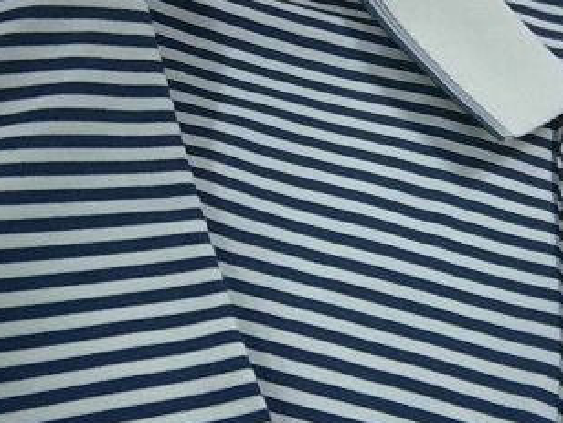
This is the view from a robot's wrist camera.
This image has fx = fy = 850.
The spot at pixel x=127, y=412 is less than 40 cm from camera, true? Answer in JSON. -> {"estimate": true}
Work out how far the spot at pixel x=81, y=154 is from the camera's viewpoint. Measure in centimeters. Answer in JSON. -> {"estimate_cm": 19.4}
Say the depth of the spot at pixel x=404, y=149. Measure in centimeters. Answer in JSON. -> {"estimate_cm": 23.1}
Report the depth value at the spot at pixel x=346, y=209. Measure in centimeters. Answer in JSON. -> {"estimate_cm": 21.9}
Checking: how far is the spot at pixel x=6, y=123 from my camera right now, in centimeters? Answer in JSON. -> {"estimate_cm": 19.1}
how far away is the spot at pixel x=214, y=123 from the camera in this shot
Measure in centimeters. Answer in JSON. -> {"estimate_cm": 22.2}
